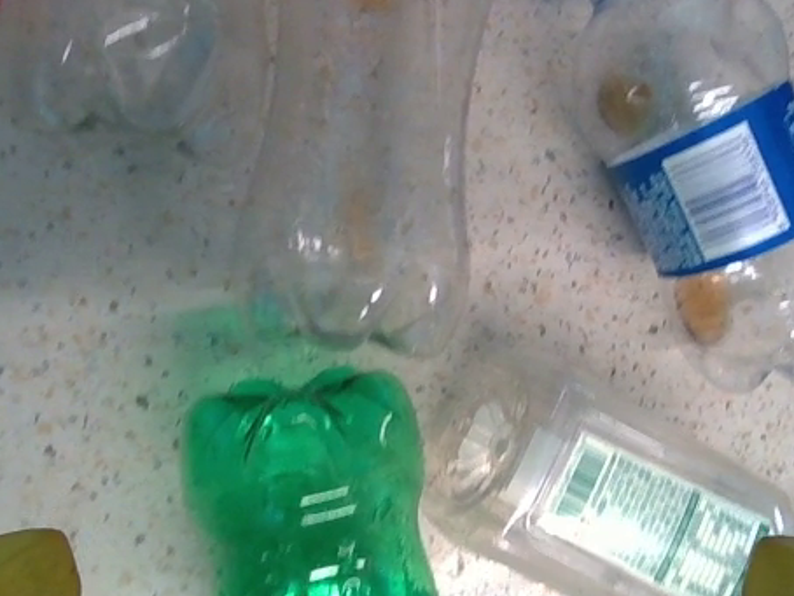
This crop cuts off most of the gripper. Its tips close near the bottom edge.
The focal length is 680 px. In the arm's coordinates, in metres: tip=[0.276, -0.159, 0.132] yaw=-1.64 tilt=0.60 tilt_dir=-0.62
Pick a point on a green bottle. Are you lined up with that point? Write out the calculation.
Green bottle: at (320, 567)
Spot straight below the gripper: (311, 475)
Error right in the picture ≈ 0.001 m
Error up in the picture ≈ -0.021 m
Picture right, in the arm's axes = (cos(yaw), sin(yaw)) = (cos(-1.64), sin(-1.64)) = (-0.069, -0.998)
Picture up, in the arm's axes = (-sin(yaw), cos(yaw)) = (0.998, -0.069)
Move = error right × picture right + error up × picture up = 0.001 × (-0.069, -0.998) + (-0.021) × (0.998, -0.069) = (-0.021, 0.000) m
Goal = tip + move = (0.276, -0.159) + (-0.021, 0.000) = (0.255, -0.159) m
Length of the move = √((-0.021)² + 0.000²) = 0.021 m
Lined up (within 0.02 m)? 0.021 ≥ 0.02, so no
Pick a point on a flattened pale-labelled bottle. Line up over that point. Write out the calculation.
Flattened pale-labelled bottle: at (626, 514)
Spot straight below the gripper: (311, 475)
Error right in the picture ≈ 0.081 m
Error up in the picture ≈ -0.014 m
Picture right, in the arm's axes = (cos(yaw), sin(yaw)) = (cos(-1.64), sin(-1.64)) = (-0.069, -0.998)
Picture up, in the arm's axes = (-sin(yaw), cos(yaw)) = (0.998, -0.069)
Move = error right × picture right + error up × picture up = 0.081 × (-0.069, -0.998) + (-0.014) × (0.998, -0.069) = (-0.020, -0.080) m
Goal = tip + move = (0.276, -0.159) + (-0.020, -0.080) = (0.256, -0.239) m
Length of the move = √((-0.020)² + (-0.080)²) = 0.082 m
Lined up already (within 0.02 m)? 0.082 ≥ 0.02, so no
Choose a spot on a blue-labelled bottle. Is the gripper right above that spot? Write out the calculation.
Blue-labelled bottle: at (714, 182)
Spot straight below the gripper: (311, 475)
Error right in the picture ≈ 0.115 m
Error up in the picture ≈ 0.077 m
Picture right, in the arm's axes = (cos(yaw), sin(yaw)) = (cos(-1.64), sin(-1.64)) = (-0.069, -0.998)
Picture up, in the arm's axes = (-sin(yaw), cos(yaw)) = (0.998, -0.069)
Move = error right × picture right + error up × picture up = 0.115 × (-0.069, -0.998) + 0.077 × (0.998, -0.069) = (0.069, -0.120) m
Goal = tip + move = (0.276, -0.159) + (0.069, -0.120) = (0.345, -0.279) m
Length of the move = √(0.069² + (-0.120)²) = 0.138 m
Lined up (within 0.02 m)? 0.138 ≥ 0.02, so no
